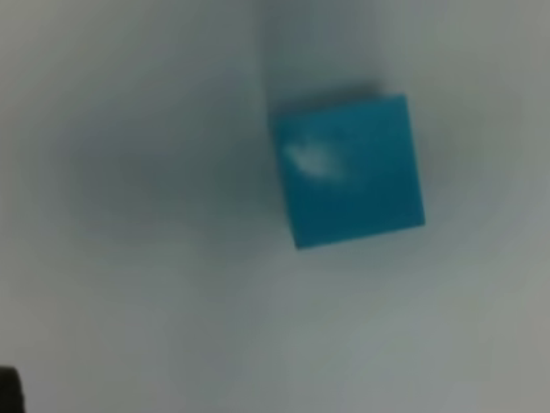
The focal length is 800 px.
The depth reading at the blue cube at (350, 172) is 9.3 inches.
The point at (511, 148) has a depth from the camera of 10.5 inches.
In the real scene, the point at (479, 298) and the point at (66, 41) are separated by 6.3 inches, point to point.
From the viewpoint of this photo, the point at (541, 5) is 10.4 inches away.
